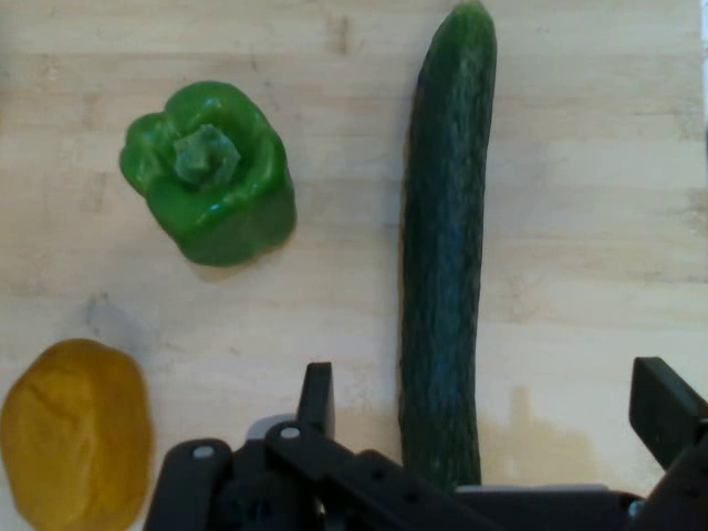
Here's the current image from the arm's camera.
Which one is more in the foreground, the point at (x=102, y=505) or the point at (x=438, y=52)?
point at (x=102, y=505)
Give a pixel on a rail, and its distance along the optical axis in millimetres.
not in view
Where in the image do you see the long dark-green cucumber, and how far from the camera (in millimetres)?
(x=445, y=254), 303 mm
